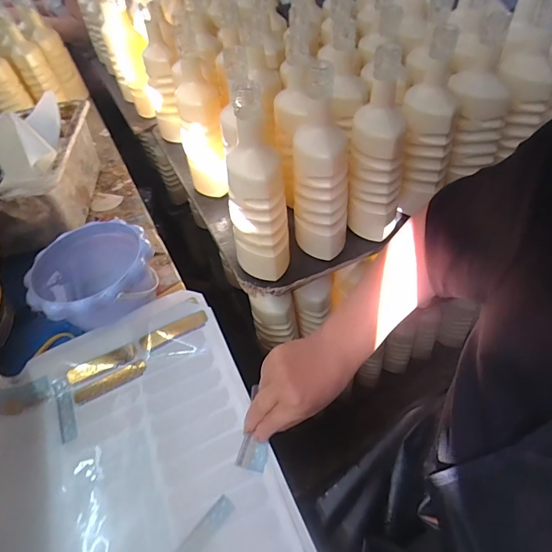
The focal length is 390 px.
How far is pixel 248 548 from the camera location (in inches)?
14.65

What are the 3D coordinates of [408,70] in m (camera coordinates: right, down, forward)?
(0.205, -0.317, 0.610)

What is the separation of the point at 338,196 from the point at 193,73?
296 millimetres

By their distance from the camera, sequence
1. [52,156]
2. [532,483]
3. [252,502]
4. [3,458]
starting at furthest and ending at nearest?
[52,156], [3,458], [252,502], [532,483]

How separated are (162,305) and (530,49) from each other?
0.623 m

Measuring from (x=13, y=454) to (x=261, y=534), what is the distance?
300 millimetres

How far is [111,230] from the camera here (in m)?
0.555

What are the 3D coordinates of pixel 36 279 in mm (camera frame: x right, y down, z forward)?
(-327, 5, 538)

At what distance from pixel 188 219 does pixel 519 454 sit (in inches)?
43.61

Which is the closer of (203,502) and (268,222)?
(203,502)

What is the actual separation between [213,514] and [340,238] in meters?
0.363

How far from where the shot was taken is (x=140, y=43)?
0.906 metres

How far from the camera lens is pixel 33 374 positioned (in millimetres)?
512

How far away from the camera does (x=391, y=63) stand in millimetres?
456

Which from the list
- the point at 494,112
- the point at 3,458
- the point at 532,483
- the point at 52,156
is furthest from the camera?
the point at 52,156

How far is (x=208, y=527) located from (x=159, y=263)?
392 millimetres

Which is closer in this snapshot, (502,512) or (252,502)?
(502,512)

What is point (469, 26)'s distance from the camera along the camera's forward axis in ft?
1.968

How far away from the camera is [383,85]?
1.498ft

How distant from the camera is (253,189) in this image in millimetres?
452

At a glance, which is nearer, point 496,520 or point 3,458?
point 496,520

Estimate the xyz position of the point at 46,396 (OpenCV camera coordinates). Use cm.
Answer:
(-29.3, 15.4, 50.3)

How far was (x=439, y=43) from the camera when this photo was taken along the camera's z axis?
1.610ft
